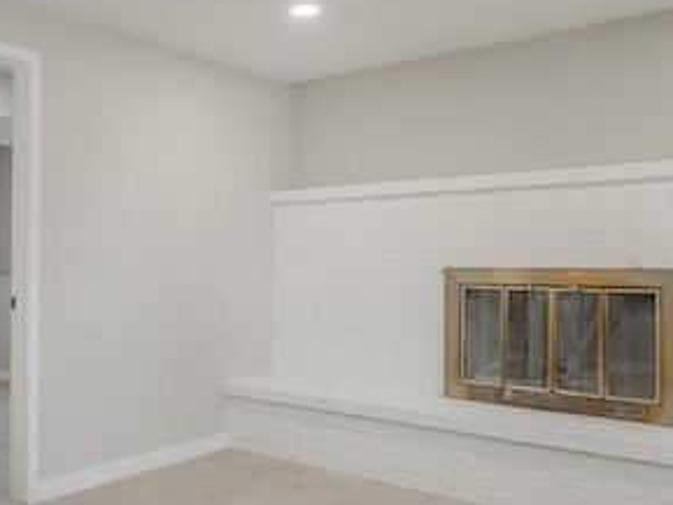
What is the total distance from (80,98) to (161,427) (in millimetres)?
1883

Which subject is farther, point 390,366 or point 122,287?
point 390,366

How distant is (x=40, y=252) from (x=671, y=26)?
10.6 ft

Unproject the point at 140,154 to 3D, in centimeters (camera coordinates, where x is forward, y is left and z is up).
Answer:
(399, 109, 54)

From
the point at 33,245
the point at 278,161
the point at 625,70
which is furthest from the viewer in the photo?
the point at 278,161

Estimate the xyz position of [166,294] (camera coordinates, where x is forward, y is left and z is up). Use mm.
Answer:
(4159, 984, -241)

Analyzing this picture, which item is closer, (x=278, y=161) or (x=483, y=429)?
(x=483, y=429)

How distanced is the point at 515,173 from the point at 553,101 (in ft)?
1.37

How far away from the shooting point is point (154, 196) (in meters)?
4.08

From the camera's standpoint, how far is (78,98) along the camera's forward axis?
143 inches

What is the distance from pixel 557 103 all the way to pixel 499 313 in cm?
115

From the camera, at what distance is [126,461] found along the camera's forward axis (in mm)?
3875

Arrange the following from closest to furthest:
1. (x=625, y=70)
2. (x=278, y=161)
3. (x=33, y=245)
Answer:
(x=33, y=245) → (x=625, y=70) → (x=278, y=161)

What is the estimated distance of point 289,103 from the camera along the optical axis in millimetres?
5160

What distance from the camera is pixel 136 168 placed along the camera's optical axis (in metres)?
3.96

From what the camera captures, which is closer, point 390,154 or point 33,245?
point 33,245

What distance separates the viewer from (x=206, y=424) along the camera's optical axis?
445cm

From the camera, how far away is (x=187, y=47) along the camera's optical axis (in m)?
4.20

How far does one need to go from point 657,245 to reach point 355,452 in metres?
1.84

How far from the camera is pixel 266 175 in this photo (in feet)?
16.3

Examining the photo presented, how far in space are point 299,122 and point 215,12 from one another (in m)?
1.59

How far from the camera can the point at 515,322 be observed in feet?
13.9

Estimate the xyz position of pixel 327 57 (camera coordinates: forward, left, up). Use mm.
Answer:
(4545, 80, 1175)
